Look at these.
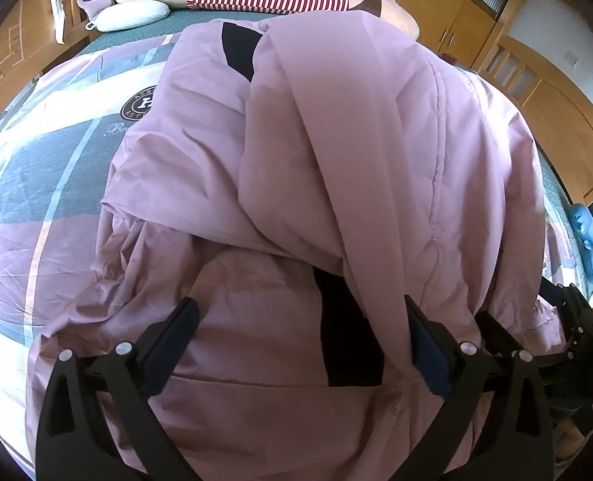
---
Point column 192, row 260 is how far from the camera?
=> 13.4 cm.
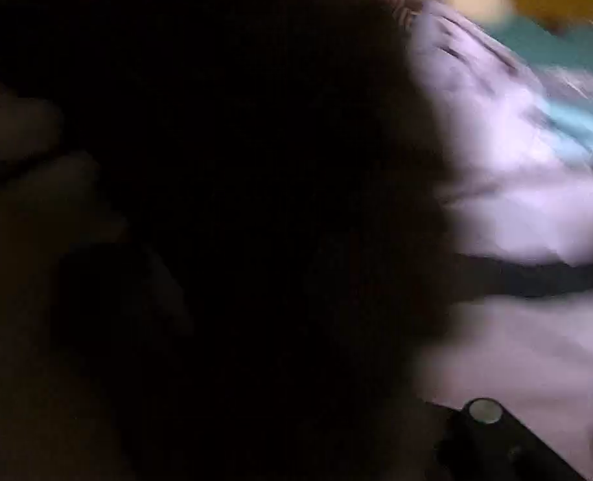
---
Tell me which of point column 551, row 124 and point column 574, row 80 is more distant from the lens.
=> Point column 574, row 80.
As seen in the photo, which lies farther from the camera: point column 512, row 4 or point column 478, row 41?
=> Point column 512, row 4.
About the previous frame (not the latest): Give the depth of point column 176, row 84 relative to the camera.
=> 14.9 cm.
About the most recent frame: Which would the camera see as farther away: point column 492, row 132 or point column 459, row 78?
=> Point column 459, row 78.
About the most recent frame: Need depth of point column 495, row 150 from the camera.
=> 35.9 cm.
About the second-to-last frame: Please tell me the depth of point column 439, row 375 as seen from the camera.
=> 6.4 cm.
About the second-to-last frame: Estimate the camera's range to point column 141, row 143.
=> 14.5 cm.
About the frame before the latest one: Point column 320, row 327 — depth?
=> 13.9 cm.
